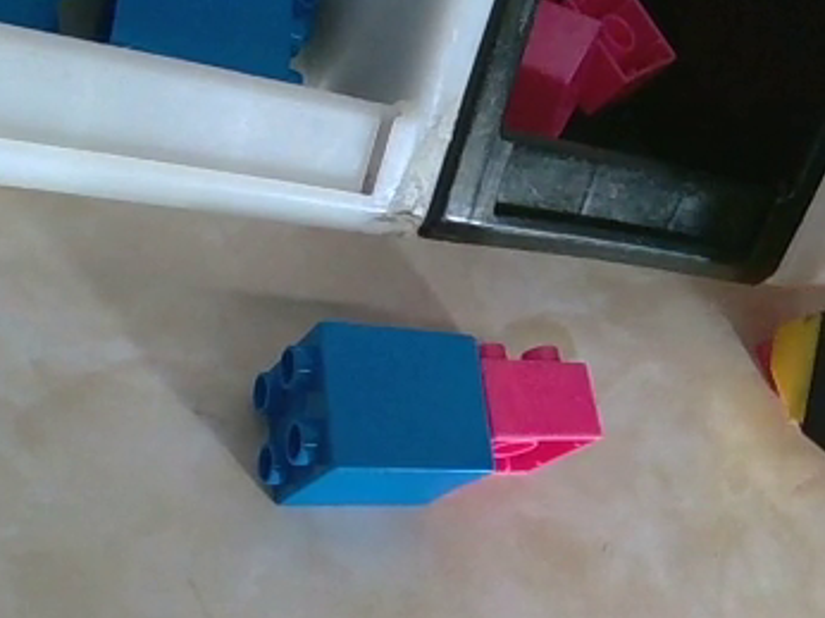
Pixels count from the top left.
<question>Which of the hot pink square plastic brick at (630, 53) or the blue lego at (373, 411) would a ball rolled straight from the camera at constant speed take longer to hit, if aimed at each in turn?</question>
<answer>The hot pink square plastic brick.</answer>
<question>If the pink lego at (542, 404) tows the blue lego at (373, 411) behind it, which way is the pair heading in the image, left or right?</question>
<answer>Right.</answer>
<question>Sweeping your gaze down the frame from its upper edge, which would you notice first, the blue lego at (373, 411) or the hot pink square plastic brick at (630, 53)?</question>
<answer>The hot pink square plastic brick.</answer>
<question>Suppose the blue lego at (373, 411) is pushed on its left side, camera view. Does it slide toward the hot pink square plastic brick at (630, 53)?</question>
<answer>Yes.</answer>
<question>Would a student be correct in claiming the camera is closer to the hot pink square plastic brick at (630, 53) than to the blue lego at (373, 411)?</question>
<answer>No.</answer>
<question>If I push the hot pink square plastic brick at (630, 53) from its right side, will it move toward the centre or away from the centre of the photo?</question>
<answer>Toward the centre.</answer>
